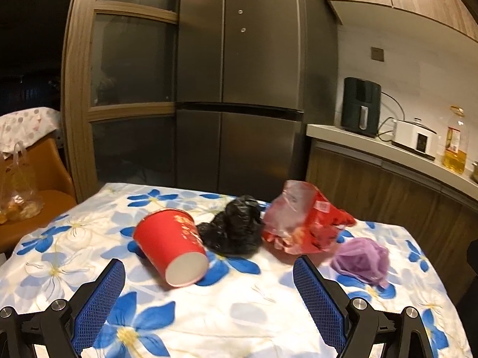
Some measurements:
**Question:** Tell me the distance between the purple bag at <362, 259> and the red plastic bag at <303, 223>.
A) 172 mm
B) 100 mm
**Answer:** B

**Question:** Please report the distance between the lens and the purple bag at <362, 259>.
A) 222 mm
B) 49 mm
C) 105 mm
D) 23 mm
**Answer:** A

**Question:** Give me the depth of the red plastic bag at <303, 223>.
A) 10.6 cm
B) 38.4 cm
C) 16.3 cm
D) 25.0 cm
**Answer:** D

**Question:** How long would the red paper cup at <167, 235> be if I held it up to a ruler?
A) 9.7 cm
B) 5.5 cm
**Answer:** A

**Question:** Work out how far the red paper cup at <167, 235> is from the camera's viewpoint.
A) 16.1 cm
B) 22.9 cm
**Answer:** B

